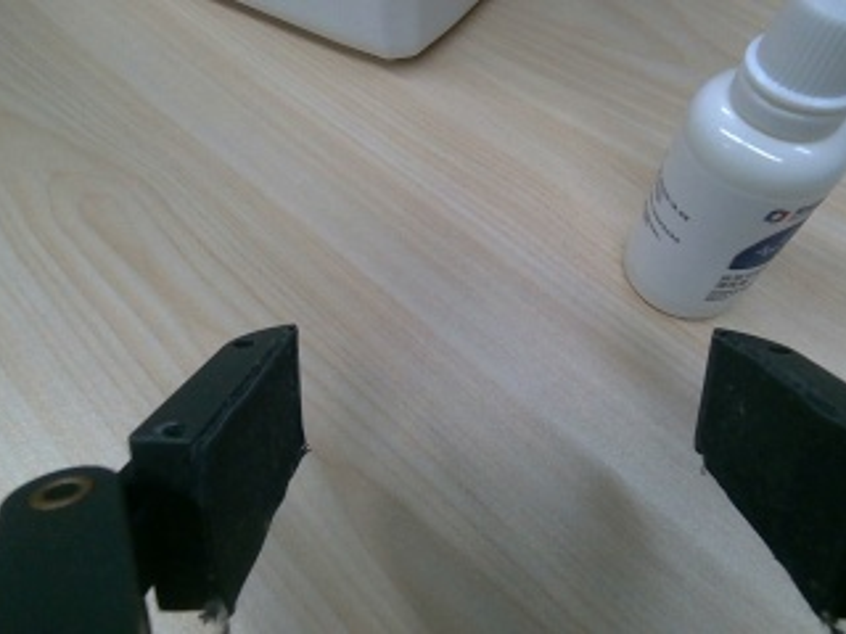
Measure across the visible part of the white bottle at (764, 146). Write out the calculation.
True span: about 2.8 cm
Opposite edges: (690, 112), (836, 180)
Apparent span = sqrt((836 - 690)^2 + (180 - 112)^2) = 161 px
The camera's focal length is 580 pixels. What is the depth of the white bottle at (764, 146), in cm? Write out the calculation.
Depth = focal length * true span / apparent span = 580 * 2.8 / 161 = 10.1 cm
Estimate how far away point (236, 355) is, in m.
0.08
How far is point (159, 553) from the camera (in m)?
0.06
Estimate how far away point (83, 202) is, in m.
0.16
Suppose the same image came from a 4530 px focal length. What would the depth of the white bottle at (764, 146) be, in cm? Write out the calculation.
Depth = focal length * true span / apparent span = 4530 * 2.8 / 161 = 78.8 cm
